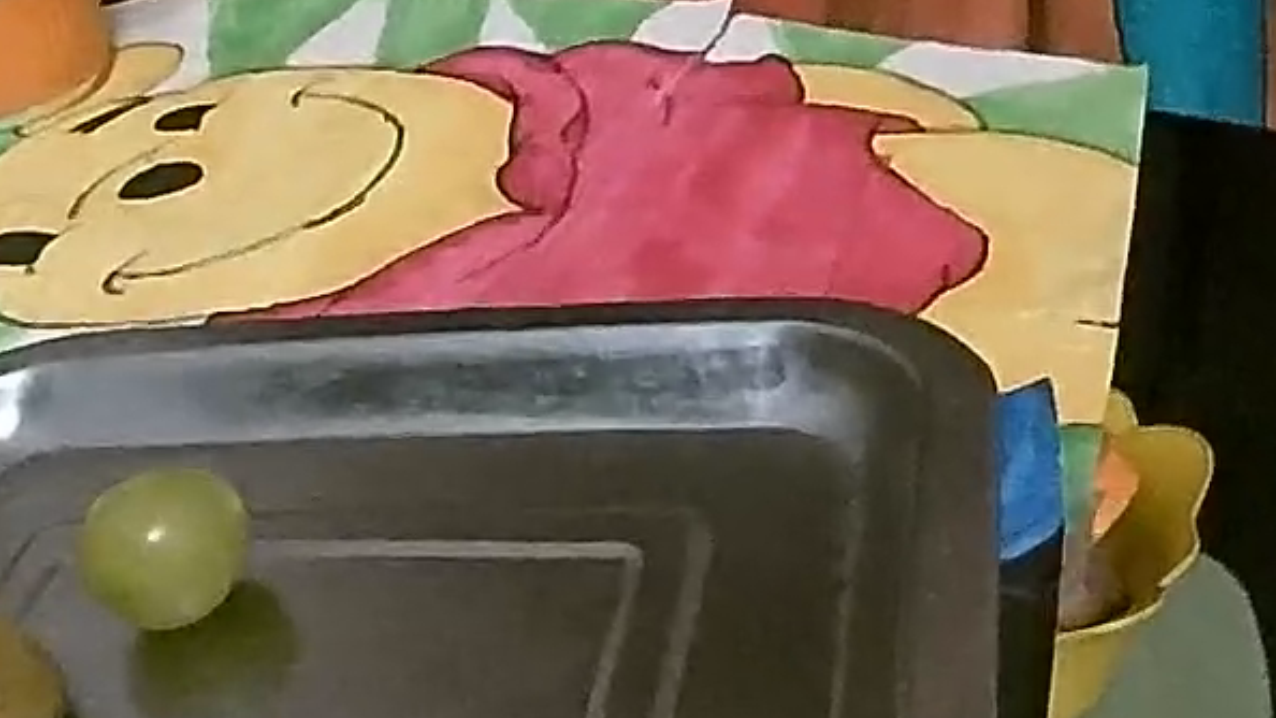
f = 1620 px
Operator: If the green grape at (164, 540) were slid straight up to the top edge of the photo, would it still be in the right half?
Robot: no
Operator: In a 1x2 grid whose cells are indexed by increasing x, which cell contains the green grape at (164, 540), column 1 or column 0?
Robot: column 0
